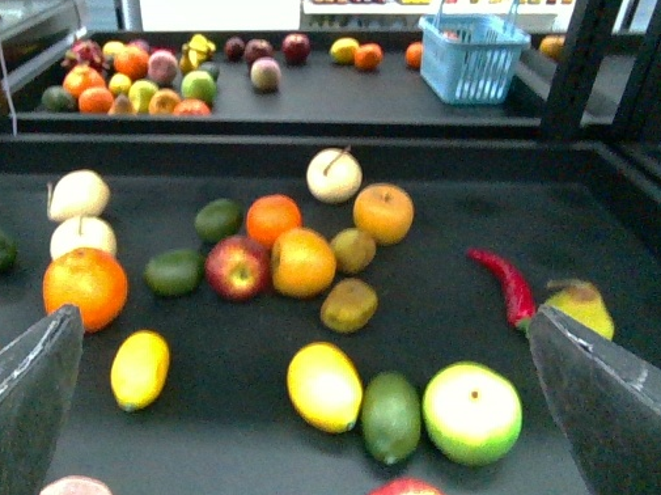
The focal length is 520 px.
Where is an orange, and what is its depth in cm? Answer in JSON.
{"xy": [85, 276], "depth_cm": 61.6}
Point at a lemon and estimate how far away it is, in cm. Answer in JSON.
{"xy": [325, 381], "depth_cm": 51.6}
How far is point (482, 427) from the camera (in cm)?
46.3
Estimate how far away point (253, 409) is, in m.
0.547
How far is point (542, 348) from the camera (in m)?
0.097
